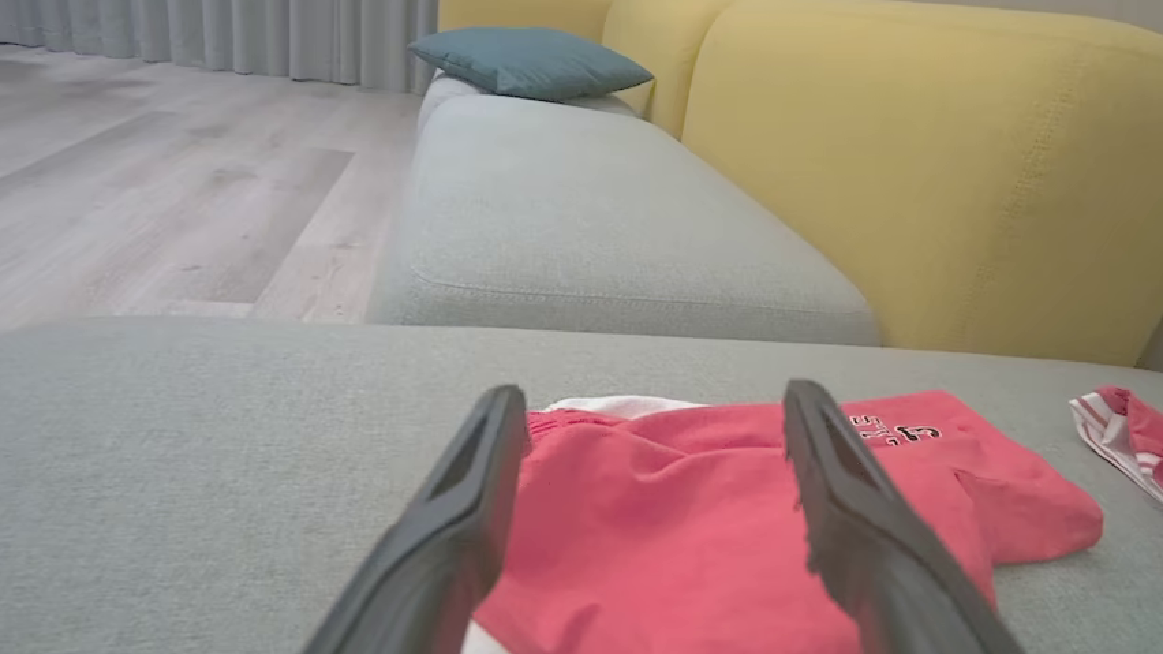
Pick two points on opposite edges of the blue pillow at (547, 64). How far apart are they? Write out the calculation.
Actual span ≈ 53.5 cm
Opposite edges: (430, 64), (635, 64)
Span in the image = 635 - 430 = 205 px
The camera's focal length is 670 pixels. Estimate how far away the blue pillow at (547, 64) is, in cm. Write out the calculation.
Depth = focal length * actual span / span in the image = 670 * 53.5 / 205 = 174.9 cm
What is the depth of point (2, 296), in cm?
107.3
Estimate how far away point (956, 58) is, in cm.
76.1
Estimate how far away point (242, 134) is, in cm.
218.9
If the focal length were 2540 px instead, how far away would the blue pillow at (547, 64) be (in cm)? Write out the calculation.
Depth = focal length * actual span / span in the image = 2540 * 53.5 / 205 = 662.9 cm
